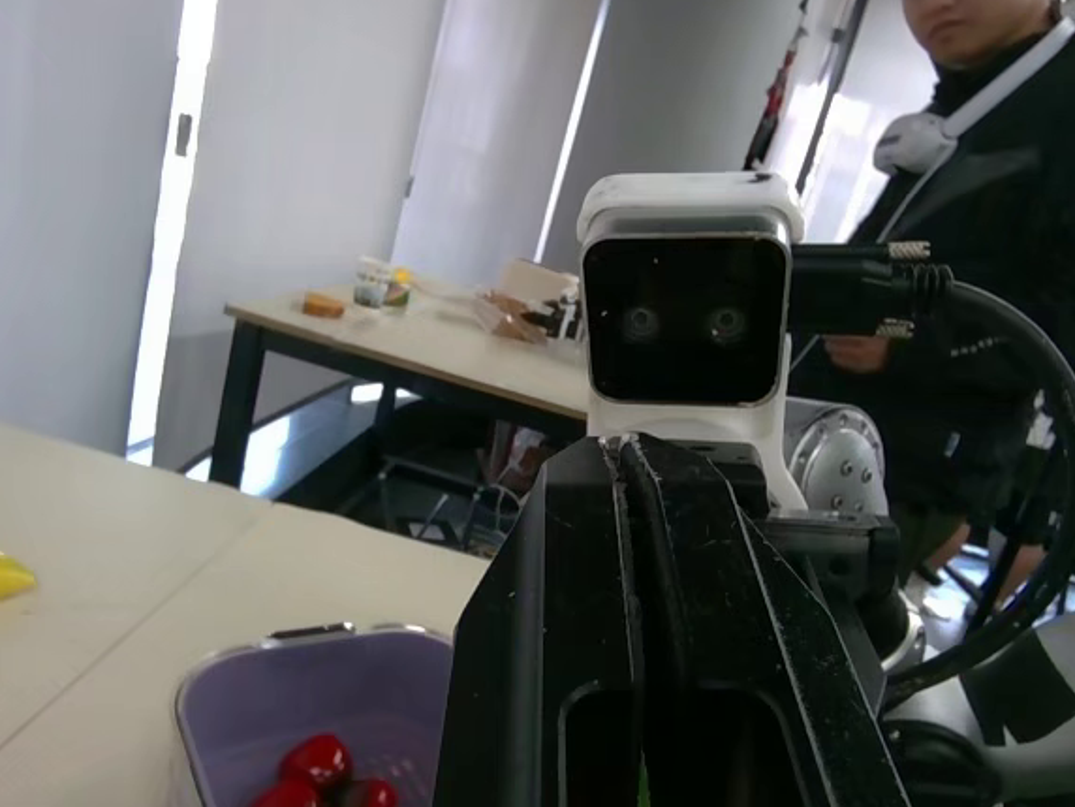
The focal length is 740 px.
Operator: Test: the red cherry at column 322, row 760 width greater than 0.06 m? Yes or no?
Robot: No.
